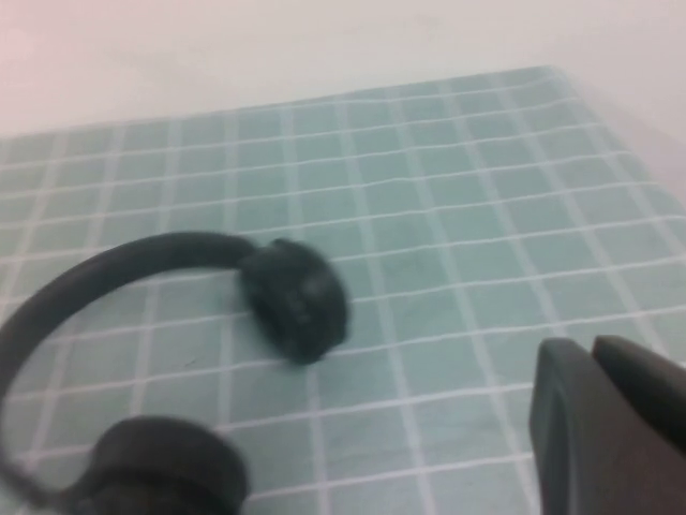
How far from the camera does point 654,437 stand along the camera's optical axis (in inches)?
2.83

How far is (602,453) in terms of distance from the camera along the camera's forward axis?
66 mm

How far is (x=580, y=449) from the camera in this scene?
0.07 m

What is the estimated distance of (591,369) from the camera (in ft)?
0.31

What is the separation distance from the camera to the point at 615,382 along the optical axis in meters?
0.09

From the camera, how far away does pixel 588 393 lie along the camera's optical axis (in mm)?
86

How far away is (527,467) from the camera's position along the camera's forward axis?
256 mm

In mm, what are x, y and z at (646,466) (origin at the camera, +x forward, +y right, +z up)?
(62, 29, -19)

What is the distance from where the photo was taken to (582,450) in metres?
0.07

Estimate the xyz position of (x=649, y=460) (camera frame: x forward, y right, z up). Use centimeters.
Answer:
(6.3, 3.1, -1.9)

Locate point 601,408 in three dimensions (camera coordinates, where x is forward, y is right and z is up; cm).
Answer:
(8.1, 3.3, -1.8)

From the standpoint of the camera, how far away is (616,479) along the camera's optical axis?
0.184ft
